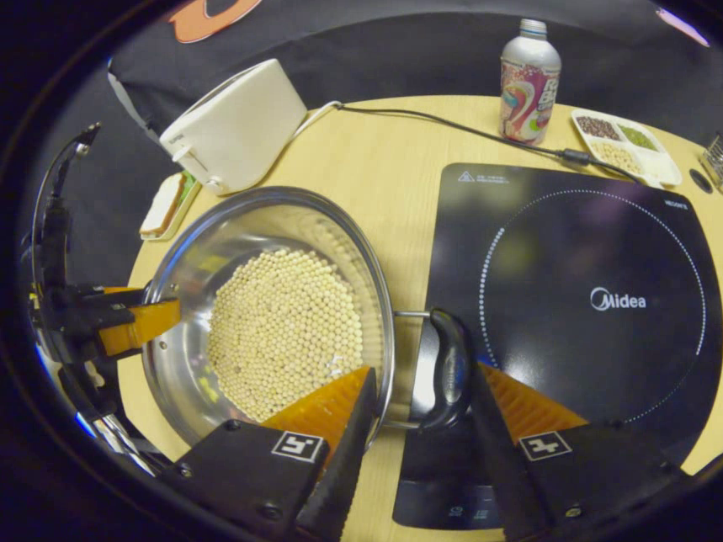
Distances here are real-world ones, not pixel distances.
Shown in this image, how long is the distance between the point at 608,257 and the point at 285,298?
0.897 feet

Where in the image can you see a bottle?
(529,83)

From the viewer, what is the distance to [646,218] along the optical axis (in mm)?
140

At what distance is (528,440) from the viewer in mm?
55

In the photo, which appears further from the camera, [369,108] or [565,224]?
[369,108]

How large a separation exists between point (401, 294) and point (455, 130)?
25.1 centimetres

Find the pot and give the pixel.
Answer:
[275, 209]

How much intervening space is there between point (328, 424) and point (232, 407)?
6.64 inches

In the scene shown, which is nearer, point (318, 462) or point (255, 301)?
point (318, 462)

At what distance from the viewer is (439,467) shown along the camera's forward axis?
0.432 feet

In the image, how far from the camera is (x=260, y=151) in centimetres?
32.5

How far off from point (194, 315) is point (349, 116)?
392 mm

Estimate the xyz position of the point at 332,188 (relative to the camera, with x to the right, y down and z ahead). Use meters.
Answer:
(-0.038, -0.110, 0.307)

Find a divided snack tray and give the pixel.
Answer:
[624,147]

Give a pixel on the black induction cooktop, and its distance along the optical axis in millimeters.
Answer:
[593, 294], 144 millimeters

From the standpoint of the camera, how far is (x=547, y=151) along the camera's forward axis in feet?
0.736

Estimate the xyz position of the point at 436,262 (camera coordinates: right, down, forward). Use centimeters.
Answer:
(5.7, -0.8, 20.0)

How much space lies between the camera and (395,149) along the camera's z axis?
306 millimetres

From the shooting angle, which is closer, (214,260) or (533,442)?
(533,442)

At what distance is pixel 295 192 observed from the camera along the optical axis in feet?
0.611

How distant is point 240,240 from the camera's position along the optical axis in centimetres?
23.5
